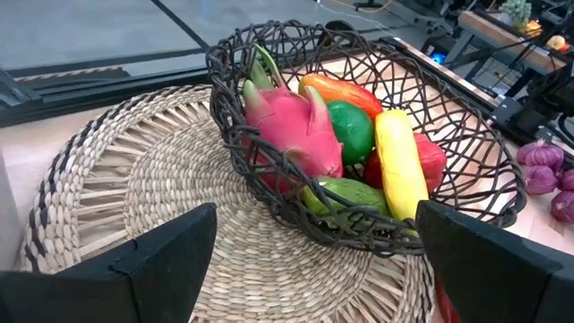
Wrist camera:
**Question:** What is the depth value of the spot at 362,91? (Unit: cm)
**Answer:** 38.0

**Question:** Which has the larger distance to the camera, the spot at 526,35 or the spot at 278,225?
**Answer:** spot at 526,35

**Question:** What's the depth of the spot at 382,129 in this frame? (Unit: cm)
**Answer:** 29.2

**Question:** Find the depth of the spot at 268,65. (Unit: cm)
**Answer:** 32.6

**Question:** distance from the spot at 526,35 to the spot at 362,91? (Unit: cm)
**Answer:** 202.9

**Question:** If I'm looking through this camera, how far away is the spot at 509,120? (Unit: cm)
**Answer:** 60.7

**Question:** How much distance lies between the spot at 382,129 and the spot at 278,225, point to point? (Unit: cm)
**Answer:** 14.0

